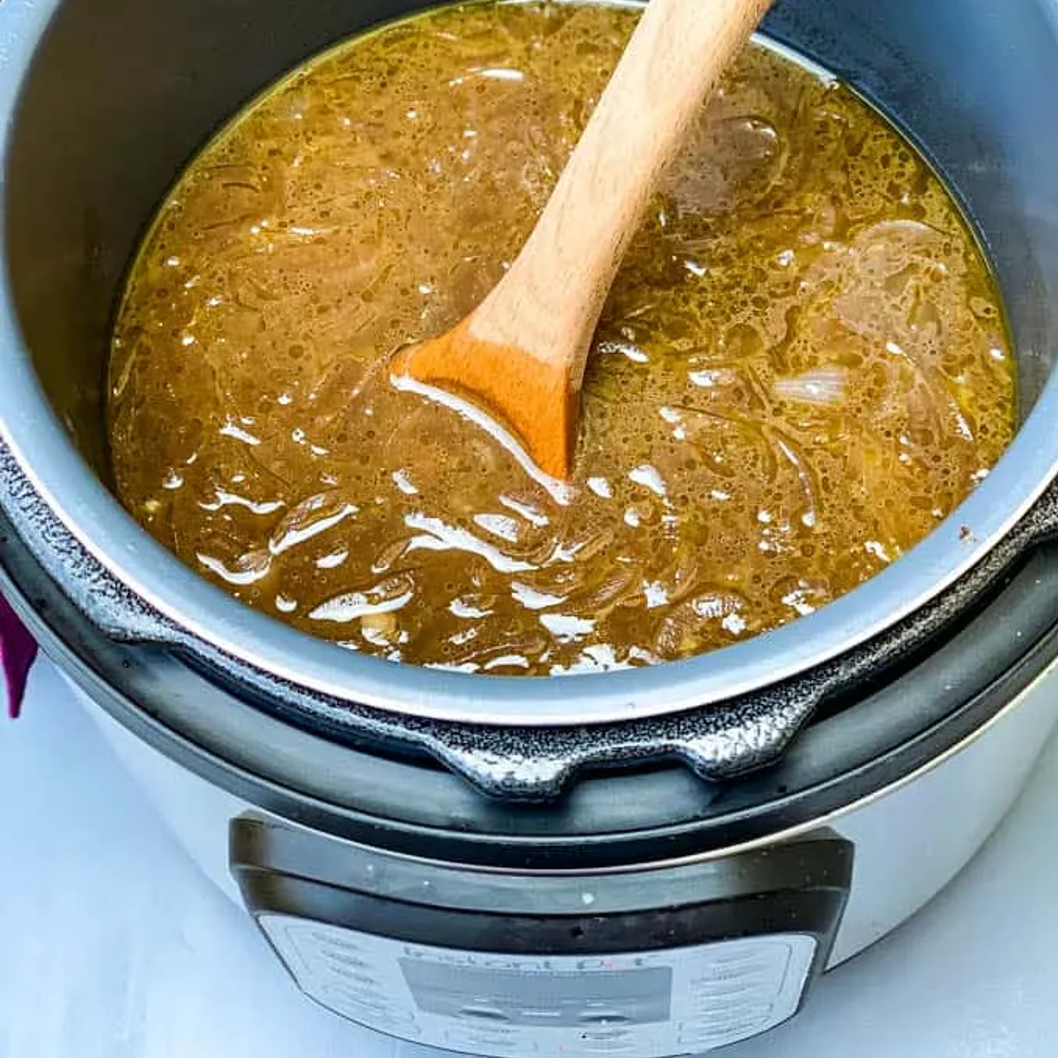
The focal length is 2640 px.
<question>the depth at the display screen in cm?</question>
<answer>60.5</answer>
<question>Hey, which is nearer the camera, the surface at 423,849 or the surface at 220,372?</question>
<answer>surface at 423,849</answer>
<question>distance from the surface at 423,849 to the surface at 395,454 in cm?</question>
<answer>15.3</answer>
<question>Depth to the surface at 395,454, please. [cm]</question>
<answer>69.1</answer>
